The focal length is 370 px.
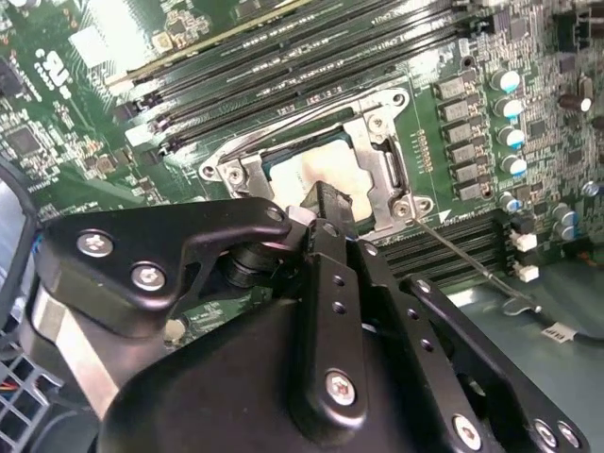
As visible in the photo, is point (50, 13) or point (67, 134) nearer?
point (50, 13)

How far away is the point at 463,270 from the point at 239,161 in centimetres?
14.0

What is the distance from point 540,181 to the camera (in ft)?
0.62

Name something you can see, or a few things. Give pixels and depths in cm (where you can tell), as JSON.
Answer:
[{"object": "cpu", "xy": [299, 173], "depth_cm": 17.6}, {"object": "thin wire lever", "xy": [459, 252]}]

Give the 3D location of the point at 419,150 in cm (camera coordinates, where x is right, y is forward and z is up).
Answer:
(5.8, 18.1, 3.6)

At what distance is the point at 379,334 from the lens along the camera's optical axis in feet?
0.30

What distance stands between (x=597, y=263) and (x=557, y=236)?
2.5 cm

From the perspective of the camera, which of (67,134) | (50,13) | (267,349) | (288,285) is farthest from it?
(67,134)

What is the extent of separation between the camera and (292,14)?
15.1 cm

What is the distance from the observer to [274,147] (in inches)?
6.82

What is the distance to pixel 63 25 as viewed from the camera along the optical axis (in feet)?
0.50

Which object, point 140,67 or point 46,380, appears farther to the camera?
point 46,380

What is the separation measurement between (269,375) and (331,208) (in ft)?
0.30

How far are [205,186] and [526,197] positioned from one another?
164 millimetres

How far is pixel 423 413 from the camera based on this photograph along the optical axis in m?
0.07

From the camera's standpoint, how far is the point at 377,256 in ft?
0.42

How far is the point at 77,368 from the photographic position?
0.07 m

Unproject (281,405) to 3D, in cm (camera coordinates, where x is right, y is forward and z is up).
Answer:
(-0.3, 6.2, -3.0)
